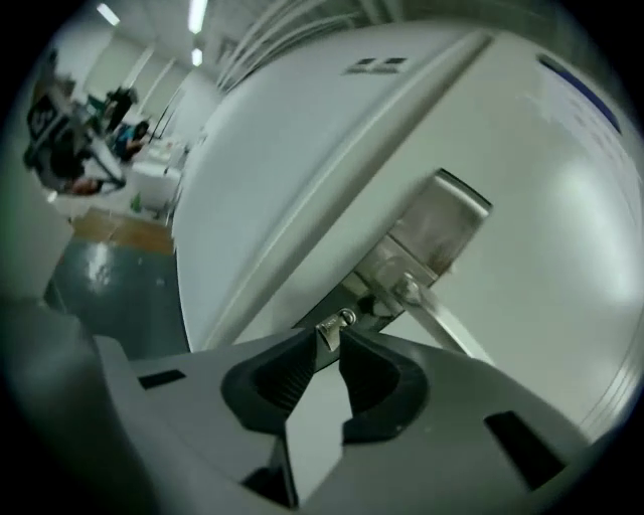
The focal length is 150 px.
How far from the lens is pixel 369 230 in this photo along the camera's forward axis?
0.520 feet

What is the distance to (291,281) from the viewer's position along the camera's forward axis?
0.659ft

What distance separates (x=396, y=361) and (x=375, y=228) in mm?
127

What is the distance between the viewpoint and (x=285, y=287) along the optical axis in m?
0.205

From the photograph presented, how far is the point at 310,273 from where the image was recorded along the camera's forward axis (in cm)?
18.8

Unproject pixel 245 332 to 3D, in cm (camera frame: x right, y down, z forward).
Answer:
(-14.0, 14.0, 23.9)

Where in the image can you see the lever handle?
(459, 338)

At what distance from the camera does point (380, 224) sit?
0.503 ft

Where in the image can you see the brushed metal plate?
[436,229]

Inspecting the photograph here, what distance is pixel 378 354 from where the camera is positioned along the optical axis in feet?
0.213

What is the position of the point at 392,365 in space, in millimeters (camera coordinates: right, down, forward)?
(31, 49, 55)

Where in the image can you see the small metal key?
(335,322)

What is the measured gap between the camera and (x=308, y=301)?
184 mm

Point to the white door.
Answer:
[564, 250]

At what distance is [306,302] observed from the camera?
0.607 ft
